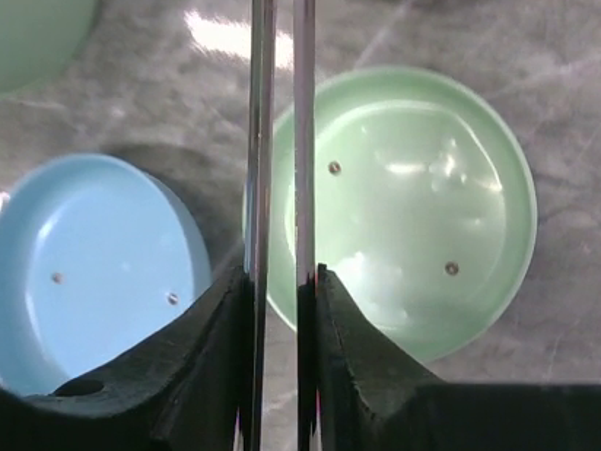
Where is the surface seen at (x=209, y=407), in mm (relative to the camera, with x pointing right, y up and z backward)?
(-14, -29, -91)

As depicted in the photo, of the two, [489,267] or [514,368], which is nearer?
[489,267]

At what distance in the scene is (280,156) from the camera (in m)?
0.238

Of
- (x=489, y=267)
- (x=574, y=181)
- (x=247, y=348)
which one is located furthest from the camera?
(x=574, y=181)

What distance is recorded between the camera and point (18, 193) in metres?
0.248

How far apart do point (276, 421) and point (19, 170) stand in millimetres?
168

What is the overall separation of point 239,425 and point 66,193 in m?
0.170

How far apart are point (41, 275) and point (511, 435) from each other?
268mm

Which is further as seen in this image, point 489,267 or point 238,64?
point 238,64

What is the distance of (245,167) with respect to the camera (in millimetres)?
255

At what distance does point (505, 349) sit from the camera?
25.3cm

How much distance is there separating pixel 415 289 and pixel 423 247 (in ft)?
0.058

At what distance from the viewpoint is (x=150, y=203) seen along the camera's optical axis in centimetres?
24.9

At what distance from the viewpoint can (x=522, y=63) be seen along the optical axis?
23.7cm

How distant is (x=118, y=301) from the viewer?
0.261m

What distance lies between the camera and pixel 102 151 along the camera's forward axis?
261mm

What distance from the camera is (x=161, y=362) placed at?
86mm

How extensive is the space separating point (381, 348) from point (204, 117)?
0.183 metres

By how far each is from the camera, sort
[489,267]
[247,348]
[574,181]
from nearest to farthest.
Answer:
1. [247,348]
2. [489,267]
3. [574,181]

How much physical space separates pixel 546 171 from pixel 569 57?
0.048 m

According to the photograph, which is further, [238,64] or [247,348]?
[238,64]

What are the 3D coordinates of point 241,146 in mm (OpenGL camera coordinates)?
(-26, 35, -254)

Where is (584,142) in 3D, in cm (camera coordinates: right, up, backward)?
(11.9, 3.5, -23.8)
